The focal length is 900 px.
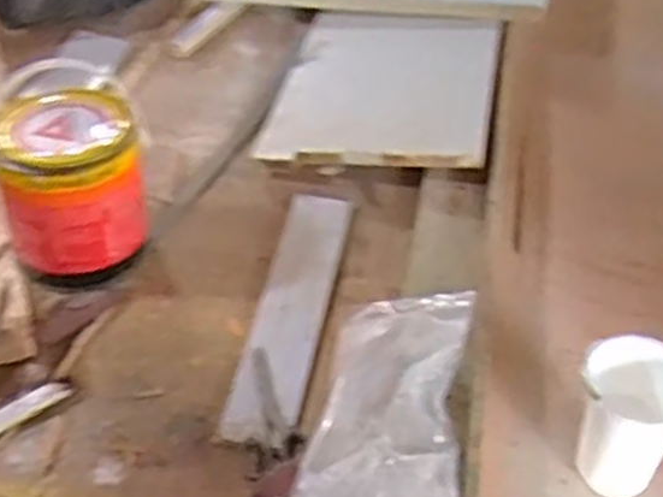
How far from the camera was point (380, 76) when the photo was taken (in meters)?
1.198

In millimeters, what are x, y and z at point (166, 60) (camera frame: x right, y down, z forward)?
(-240, -273, 1295)

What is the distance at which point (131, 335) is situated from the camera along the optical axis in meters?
0.916

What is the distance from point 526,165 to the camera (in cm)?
110.1

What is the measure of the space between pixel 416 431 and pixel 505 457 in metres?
0.085

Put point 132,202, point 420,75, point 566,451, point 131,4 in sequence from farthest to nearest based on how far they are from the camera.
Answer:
1. point 131,4
2. point 420,75
3. point 132,202
4. point 566,451

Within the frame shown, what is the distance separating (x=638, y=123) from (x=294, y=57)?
468mm

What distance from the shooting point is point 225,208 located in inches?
41.78

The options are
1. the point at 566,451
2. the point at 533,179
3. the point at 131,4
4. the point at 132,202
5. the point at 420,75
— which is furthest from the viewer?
the point at 131,4

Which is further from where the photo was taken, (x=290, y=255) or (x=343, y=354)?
(x=290, y=255)

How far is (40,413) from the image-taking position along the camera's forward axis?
84.0cm

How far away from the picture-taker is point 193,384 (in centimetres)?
89.6

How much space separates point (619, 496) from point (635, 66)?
74.3cm

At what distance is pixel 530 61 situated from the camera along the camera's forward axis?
1.172 metres

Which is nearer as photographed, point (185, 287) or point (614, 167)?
point (185, 287)

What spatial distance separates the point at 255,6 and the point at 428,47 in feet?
0.969

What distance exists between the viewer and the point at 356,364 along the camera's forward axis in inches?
33.81

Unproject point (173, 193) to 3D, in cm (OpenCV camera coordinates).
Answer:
(-18.9, -6.6, 107.3)

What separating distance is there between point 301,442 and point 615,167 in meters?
0.537

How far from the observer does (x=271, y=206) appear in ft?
3.488

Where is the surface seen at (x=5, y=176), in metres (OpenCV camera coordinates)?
(-0.318, -0.070, 0.873)

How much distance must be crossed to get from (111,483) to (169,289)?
231mm

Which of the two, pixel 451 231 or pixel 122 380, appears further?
pixel 451 231
